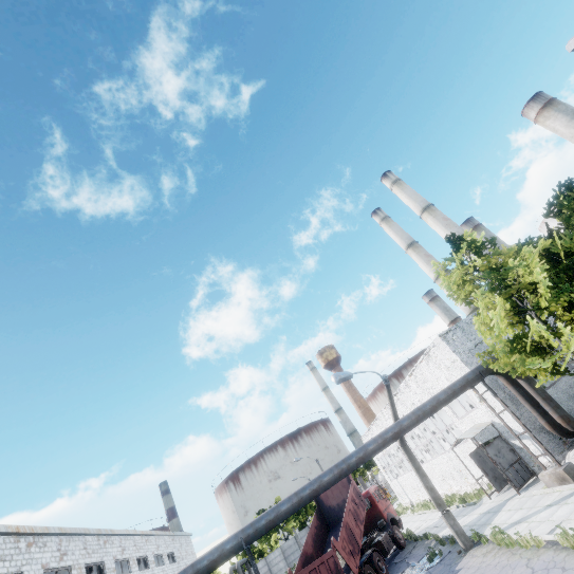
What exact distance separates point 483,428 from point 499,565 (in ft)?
24.2

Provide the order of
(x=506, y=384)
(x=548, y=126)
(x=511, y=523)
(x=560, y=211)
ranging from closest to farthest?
(x=511, y=523) < (x=506, y=384) < (x=560, y=211) < (x=548, y=126)

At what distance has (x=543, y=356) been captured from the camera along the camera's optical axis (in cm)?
1209

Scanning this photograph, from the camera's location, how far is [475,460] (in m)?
19.5

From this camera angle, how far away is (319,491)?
13384mm

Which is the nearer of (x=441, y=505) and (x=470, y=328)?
(x=441, y=505)

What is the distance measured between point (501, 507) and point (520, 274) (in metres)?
12.0

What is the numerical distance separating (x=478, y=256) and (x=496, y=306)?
2.27 meters

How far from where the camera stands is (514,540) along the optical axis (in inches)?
476

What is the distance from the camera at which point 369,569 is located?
703 inches

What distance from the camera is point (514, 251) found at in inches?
546

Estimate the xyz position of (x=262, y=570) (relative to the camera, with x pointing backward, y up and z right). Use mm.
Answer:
(-59937, -47814, -3902)

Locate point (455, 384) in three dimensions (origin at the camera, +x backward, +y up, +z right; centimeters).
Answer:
(-1567, -450, 788)

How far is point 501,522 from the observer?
14.9 metres

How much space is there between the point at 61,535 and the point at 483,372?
82.9 ft

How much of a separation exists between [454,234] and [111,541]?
31733 mm

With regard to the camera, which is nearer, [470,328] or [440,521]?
[470,328]

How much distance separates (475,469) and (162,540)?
108 ft

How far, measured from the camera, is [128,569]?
91.1 ft

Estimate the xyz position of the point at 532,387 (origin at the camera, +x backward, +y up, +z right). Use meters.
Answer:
(-15.58, -4.67, 11.53)

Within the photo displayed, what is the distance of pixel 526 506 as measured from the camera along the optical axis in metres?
14.5

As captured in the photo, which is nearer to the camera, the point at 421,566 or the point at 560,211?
the point at 421,566

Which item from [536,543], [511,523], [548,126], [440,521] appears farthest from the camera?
[548,126]
